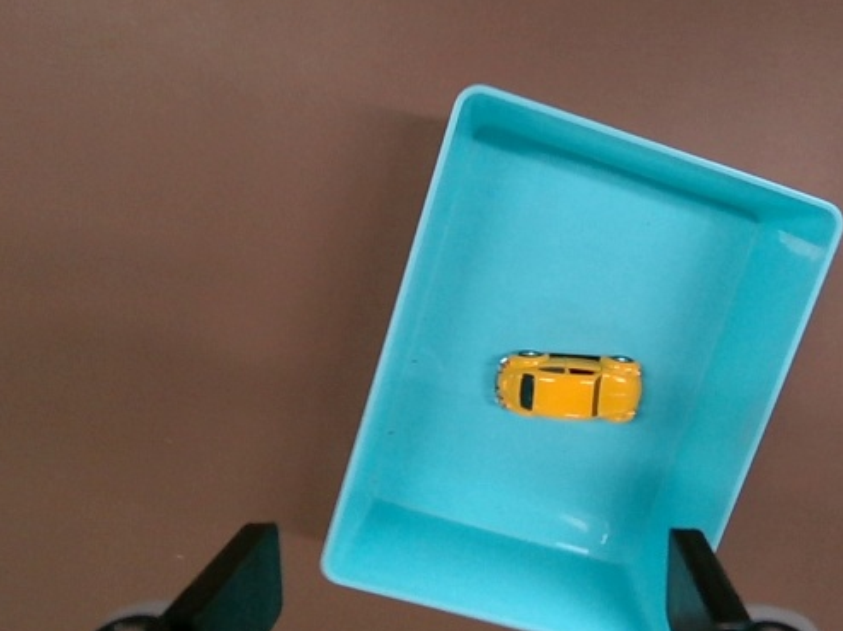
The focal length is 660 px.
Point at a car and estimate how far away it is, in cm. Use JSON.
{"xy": [569, 386], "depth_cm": 46.5}
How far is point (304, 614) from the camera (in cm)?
53.2
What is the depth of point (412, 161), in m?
0.47
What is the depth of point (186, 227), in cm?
47.4
